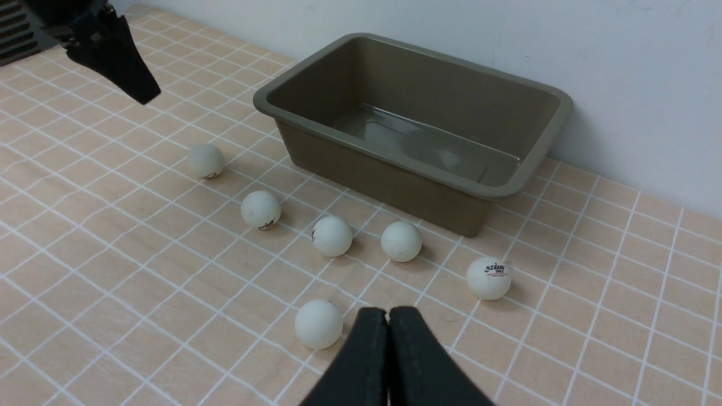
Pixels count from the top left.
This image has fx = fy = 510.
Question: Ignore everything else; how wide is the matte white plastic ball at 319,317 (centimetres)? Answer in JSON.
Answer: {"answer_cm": 3.9}

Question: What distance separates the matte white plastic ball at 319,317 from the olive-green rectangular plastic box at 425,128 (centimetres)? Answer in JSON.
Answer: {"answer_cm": 35.4}

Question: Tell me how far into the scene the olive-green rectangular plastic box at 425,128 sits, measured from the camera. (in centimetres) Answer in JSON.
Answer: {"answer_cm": 68.5}

